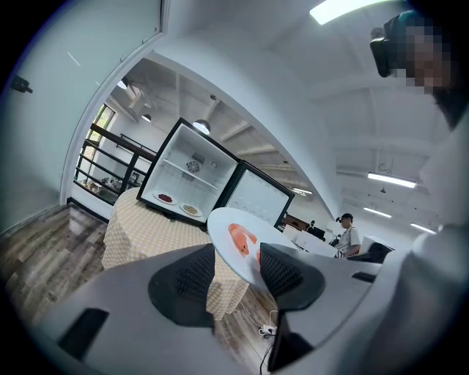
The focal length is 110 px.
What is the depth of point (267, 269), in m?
0.08
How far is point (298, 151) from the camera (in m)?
1.98
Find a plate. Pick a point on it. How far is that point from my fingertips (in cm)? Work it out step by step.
Where the fingertips would meet: pixel (243, 238), depth: about 11.0 cm
Plate: pixel (181, 205), depth: about 62.6 cm
Forward = object depth - fingertip depth = 62.6 - 11.0 = 51.6 cm
Right of the fingertips: about -33.5 cm
Down from the fingertips: about 5.4 cm
Total distance = sqrt(forward^2 + right^2 + down^2) = sqrt(51.6^2 + (-33.5)^2 + 5.4^2) = 61.8 cm
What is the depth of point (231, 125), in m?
3.85
